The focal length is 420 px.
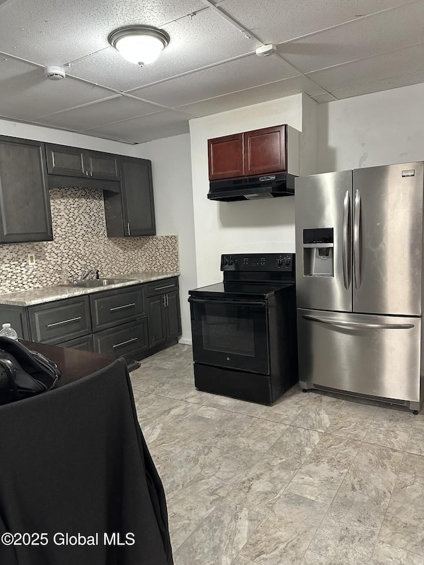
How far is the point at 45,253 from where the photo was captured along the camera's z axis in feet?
13.2

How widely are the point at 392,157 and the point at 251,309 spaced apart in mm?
1717

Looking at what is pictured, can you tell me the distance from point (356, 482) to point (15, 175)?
3306mm

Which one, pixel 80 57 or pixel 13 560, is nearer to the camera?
pixel 13 560

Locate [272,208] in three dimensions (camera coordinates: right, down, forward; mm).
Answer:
(530, -643, 3658)

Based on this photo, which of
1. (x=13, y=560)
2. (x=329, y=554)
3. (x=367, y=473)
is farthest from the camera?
(x=367, y=473)

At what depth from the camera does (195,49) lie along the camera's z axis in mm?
2447

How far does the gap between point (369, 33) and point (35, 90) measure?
224 cm

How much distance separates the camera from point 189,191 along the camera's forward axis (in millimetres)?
4602

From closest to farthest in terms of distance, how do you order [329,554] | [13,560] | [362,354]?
[13,560] < [329,554] < [362,354]

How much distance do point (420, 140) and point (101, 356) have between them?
118 inches

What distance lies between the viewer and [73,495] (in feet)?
2.67

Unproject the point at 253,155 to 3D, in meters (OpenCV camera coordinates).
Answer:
(0.33, -1.01, 3.32)

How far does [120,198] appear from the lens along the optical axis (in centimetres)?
443

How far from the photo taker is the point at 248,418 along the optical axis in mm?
2967

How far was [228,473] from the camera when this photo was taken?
2338 mm

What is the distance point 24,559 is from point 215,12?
2.26 metres

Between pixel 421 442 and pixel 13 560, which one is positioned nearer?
pixel 13 560

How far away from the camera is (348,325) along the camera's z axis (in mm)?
3014

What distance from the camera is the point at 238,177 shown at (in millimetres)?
3422

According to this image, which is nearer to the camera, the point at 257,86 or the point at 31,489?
the point at 31,489

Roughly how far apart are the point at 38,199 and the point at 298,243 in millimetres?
2243

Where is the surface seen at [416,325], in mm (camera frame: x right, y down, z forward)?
(1357, 286, 2779)
